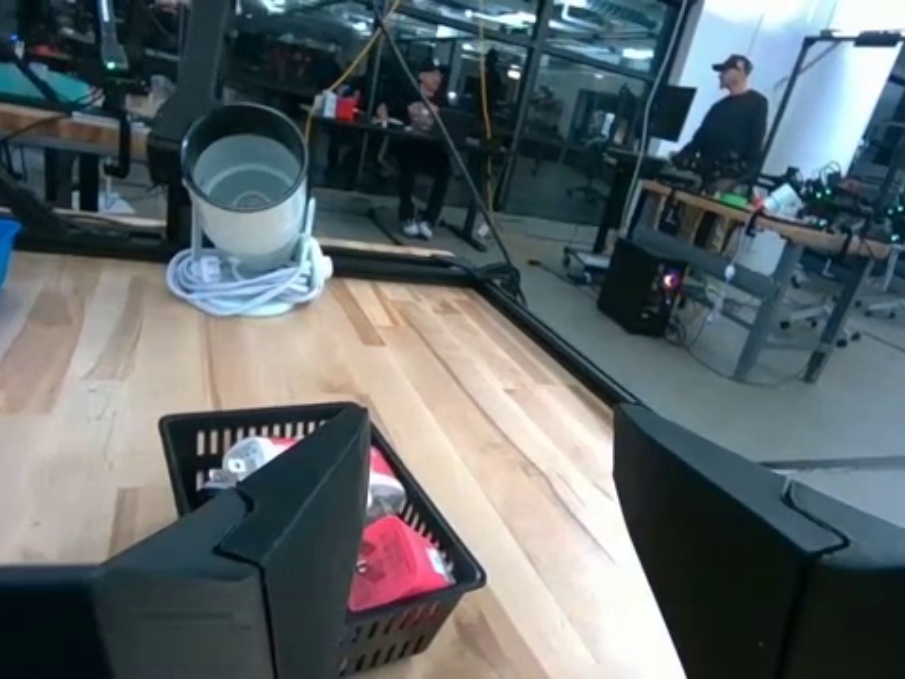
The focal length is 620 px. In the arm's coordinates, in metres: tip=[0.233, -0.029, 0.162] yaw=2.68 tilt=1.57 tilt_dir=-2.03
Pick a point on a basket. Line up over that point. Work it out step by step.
Basket: at (393, 630)
Spot straight below the gripper: below the image
Error right in the image ≈ -0.008 m
Error up in the image ≈ 0.100 m
Image right, in the arm's axes = (cos(yaw), sin(yaw)) = (cos(2.68), sin(2.68)) = (-0.895, 0.445)
Image up, in the arm's axes = (-sin(yaw), cos(yaw)) = (-0.445, -0.895)
Move = error right × image right + error up × image up = -0.008 × (-0.895, 0.445) + 0.100 × (-0.445, -0.895) = (-0.037, -0.093) m
New position = tip + move = (0.233, -0.029) + (-0.037, -0.093) = (0.196, -0.122) m
Distance to move = √((-0.037)² + (-0.093)²) = 0.100 m
Lined up before the move (within 0.02 m)? 0.100 ≥ 0.02, so no
